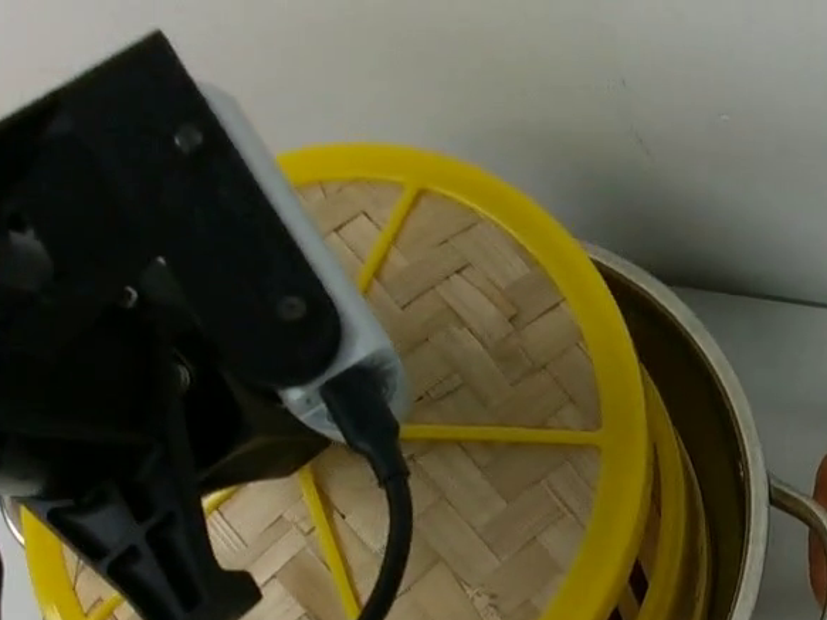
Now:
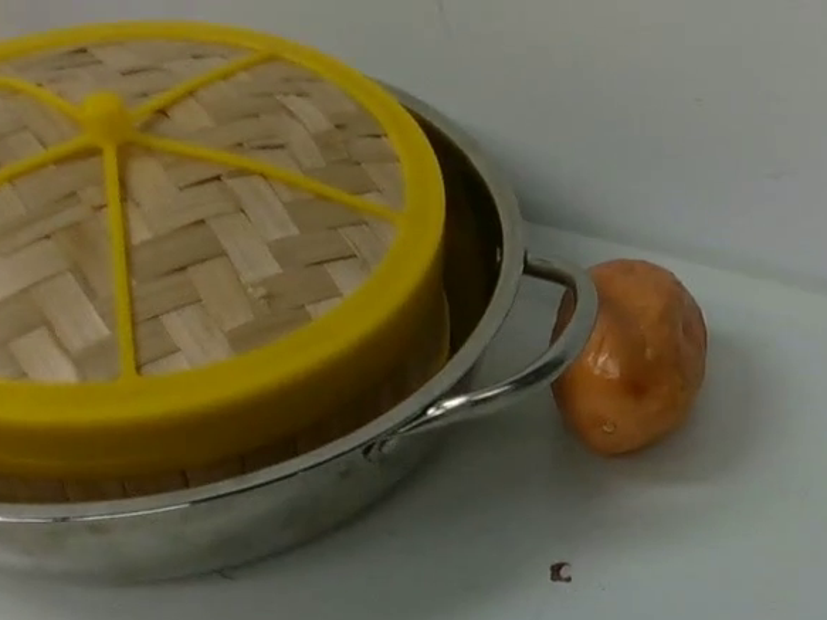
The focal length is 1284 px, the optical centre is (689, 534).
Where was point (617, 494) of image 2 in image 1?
out of view
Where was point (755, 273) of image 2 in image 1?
out of view
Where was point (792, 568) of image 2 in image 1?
out of view
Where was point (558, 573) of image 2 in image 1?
out of view
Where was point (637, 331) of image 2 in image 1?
out of view
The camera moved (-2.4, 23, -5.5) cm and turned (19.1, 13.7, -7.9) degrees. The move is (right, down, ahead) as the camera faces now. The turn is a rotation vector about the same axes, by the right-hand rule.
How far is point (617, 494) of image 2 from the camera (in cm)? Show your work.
In image 1: out of view, so can't triangulate
Estimated depth ~ 49.6 cm
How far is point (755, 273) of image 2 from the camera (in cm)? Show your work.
In image 1: out of view, so can't triangulate
Estimated depth ~ 59.8 cm
